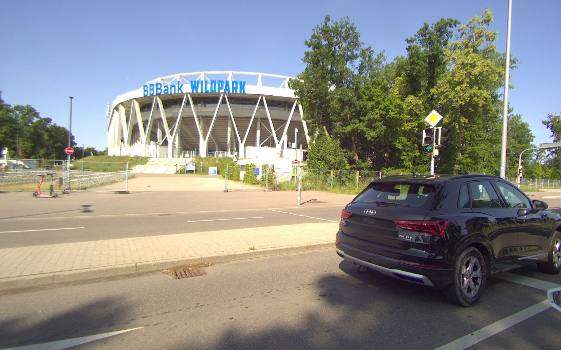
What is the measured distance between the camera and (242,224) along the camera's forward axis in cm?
902

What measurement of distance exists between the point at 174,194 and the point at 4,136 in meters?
60.2

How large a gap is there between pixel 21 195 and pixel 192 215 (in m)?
10.7

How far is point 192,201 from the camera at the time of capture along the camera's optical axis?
52.2ft

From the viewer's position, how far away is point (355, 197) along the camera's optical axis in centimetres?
411

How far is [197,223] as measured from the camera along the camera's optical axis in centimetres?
897

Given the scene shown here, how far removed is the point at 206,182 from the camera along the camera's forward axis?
30.6 metres

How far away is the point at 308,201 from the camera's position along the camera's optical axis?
1770cm

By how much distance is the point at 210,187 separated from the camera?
25301 mm

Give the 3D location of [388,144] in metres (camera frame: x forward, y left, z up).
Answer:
(42.84, -15.80, 4.63)

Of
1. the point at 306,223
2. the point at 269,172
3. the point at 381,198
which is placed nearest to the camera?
the point at 381,198

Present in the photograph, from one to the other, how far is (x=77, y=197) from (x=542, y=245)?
18.7 m

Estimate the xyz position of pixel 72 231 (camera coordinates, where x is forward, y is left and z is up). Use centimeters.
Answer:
(752, 549, -137)

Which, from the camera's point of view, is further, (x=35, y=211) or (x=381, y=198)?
(x=35, y=211)

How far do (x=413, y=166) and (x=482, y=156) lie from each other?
1873cm

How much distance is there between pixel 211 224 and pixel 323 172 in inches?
902

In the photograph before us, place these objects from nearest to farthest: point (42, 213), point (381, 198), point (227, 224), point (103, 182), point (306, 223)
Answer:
point (381, 198)
point (306, 223)
point (227, 224)
point (42, 213)
point (103, 182)

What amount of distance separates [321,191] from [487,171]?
3610cm

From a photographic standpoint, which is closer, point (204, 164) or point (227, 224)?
point (227, 224)

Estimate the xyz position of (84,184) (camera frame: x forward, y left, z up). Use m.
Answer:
(22.69, 15.65, -0.53)

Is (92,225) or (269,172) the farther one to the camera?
(269,172)

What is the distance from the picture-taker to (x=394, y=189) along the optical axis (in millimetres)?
3871

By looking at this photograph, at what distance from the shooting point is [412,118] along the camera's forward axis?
116ft
